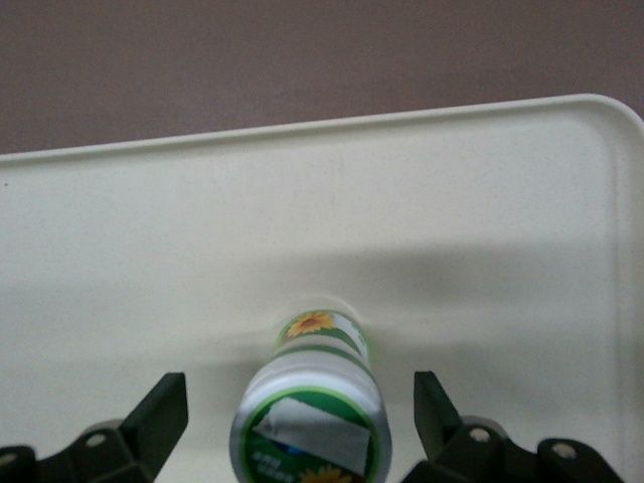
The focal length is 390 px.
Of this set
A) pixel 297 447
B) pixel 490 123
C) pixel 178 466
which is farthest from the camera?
pixel 178 466

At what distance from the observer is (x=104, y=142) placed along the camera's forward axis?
0.205 metres

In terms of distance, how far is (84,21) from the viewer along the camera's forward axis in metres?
0.200

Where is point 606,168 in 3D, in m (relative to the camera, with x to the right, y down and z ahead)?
(0.142, -0.038, 0.196)

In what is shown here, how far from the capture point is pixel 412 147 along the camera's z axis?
19.9cm

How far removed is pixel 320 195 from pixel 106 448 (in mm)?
141

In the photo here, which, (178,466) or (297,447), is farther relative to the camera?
(178,466)

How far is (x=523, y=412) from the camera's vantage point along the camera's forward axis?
0.686 feet

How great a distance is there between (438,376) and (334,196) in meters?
0.112

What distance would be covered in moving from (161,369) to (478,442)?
0.581 ft

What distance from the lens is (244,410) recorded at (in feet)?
0.418

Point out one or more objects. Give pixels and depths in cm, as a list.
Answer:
- cream tray (483, 201): 20.0 cm
- green gum (313, 404): 12.4 cm

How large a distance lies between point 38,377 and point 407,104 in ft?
0.825

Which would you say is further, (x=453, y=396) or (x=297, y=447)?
(x=453, y=396)

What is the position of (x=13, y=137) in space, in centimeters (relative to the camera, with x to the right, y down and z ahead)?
(-16.9, -5.7, 20.7)

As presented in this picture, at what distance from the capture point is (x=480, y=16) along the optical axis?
193 mm

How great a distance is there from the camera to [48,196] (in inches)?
8.14

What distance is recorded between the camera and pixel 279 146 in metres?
0.201
